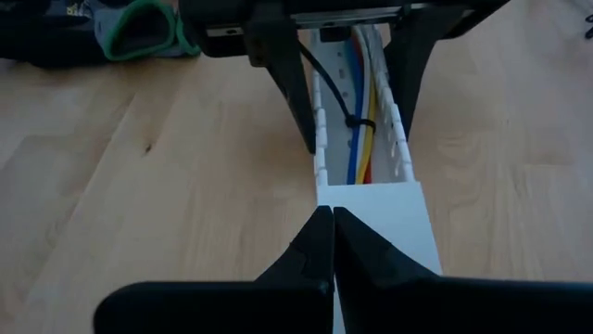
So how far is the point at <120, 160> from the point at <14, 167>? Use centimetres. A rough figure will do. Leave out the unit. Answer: 9
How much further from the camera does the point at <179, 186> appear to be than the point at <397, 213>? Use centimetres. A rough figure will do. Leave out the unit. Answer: 8
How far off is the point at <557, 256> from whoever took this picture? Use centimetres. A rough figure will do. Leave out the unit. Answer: 16
